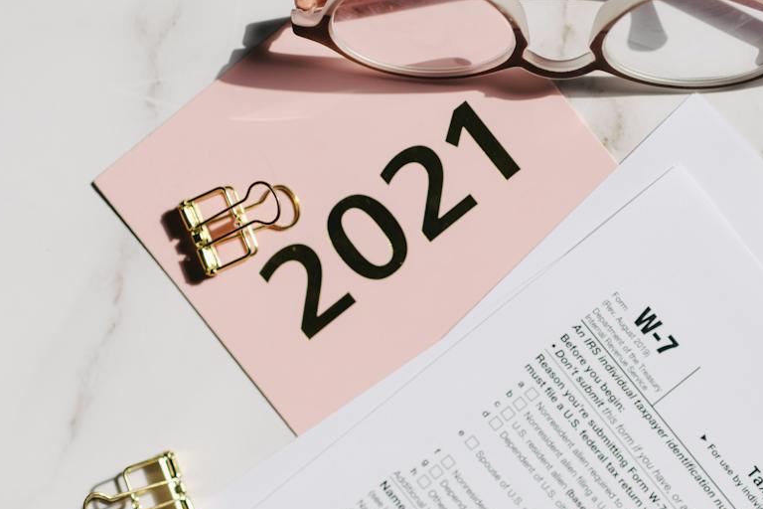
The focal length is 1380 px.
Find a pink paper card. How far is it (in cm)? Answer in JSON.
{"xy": [360, 204], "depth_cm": 34.6}
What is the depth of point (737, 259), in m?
0.346
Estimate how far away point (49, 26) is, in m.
0.348
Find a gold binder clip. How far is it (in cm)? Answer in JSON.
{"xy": [234, 221], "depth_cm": 34.1}
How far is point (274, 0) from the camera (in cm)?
34.9
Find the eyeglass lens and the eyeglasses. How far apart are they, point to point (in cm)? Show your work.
Eyeglass lens: at (423, 28), depth: about 34.8 cm
Eyeglasses: at (619, 36), depth: about 35.1 cm
Difference in the image plane: about 5.0 cm
Depth difference = 35.1 - 34.8 = 0.3 cm
Straight-line distance = sqrt(difference in the image plane^2 + depth difference^2) = sqrt(5.0^2 + 0.3^2) = 5.0 cm
